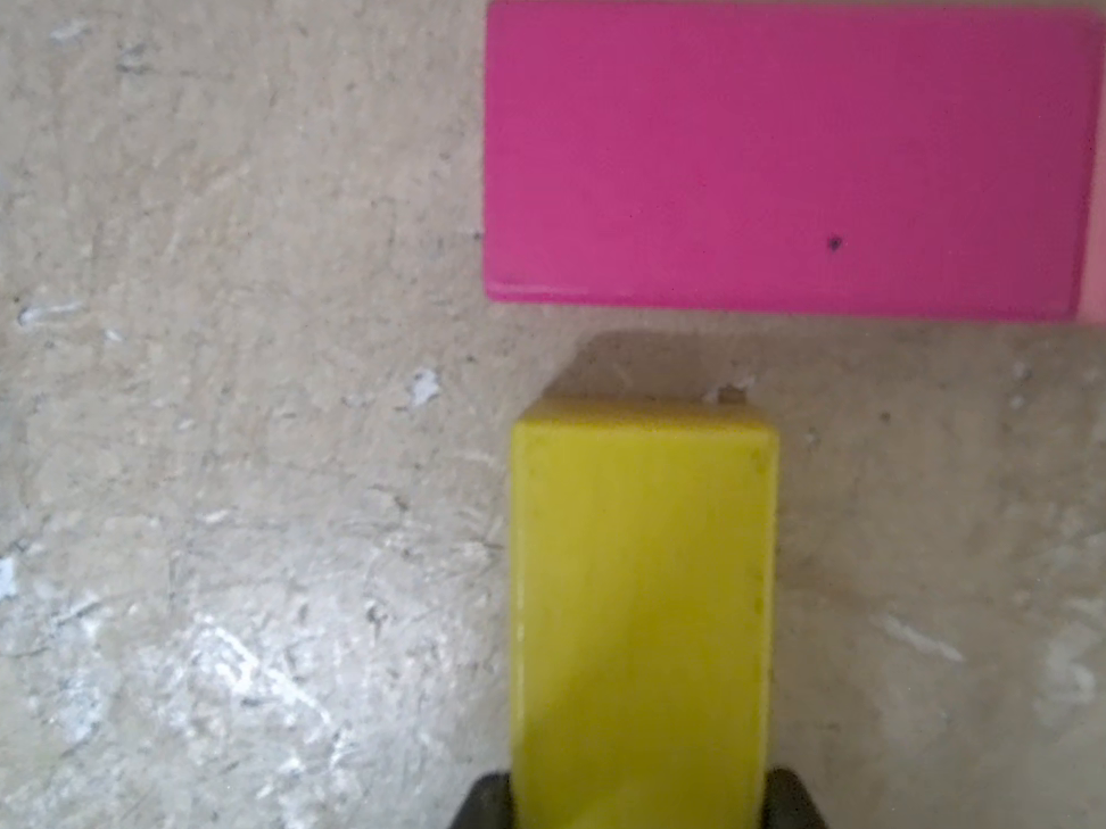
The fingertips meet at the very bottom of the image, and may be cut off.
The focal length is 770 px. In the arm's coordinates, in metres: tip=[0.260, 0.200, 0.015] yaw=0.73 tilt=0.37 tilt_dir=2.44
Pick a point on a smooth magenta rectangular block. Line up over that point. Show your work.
Smooth magenta rectangular block: pixel (786, 154)
Spot straight below the gripper: (632, 817)
Offset right in the image ~ 0.015 m
Offset up in the image ~ 0.074 m
Image right, in the arm's axes = (cos(yaw), sin(yaw)) = (cos(0.73), sin(0.73)) = (0.745, 0.667)
Image up, in the arm's axes = (-sin(yaw), cos(yaw)) = (-0.667, 0.745)
Move = offset right * image right + offset up * image up = 0.015 * (0.745, 0.667) + 0.074 * (-0.667, 0.745) = (-0.038, 0.065) m
New position = tip + move = (0.260, 0.200) + (-0.038, 0.065) = (0.222, 0.265) m
Length of the move = sqrt((-0.038)**2 + 0.065**2) = 0.075 m
Already lined up (within 0.02 m)? 0.075 >= 0.02, so no
